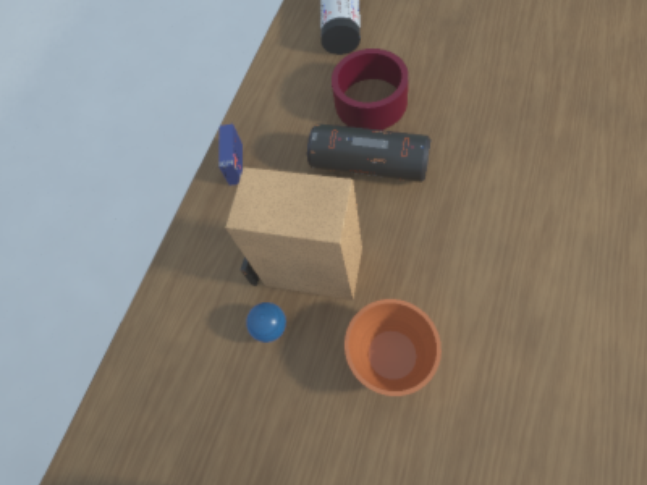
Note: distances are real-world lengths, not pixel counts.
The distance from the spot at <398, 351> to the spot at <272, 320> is 13 centimeters.
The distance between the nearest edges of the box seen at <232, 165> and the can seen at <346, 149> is 8 centimeters.
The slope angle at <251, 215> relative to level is 0 degrees.
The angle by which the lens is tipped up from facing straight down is 24 degrees.
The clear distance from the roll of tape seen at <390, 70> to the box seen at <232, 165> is 13 centimeters.
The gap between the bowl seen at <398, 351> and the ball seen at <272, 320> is 7 centimeters.
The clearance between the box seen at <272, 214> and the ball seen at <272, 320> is 2 centimeters.
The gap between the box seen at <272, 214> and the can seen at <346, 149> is 8 centimeters.
